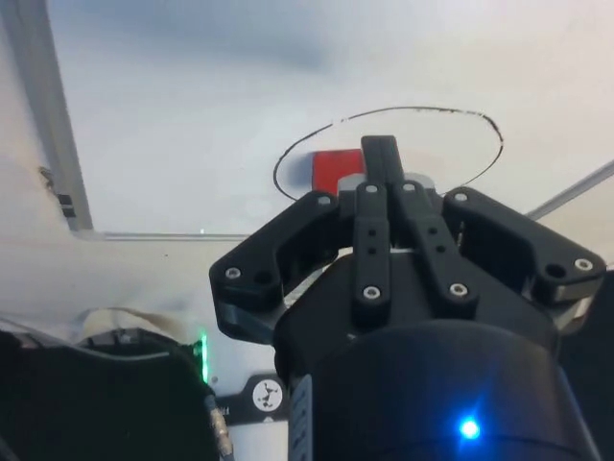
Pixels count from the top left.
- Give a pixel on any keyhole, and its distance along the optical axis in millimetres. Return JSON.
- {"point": null, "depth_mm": null}
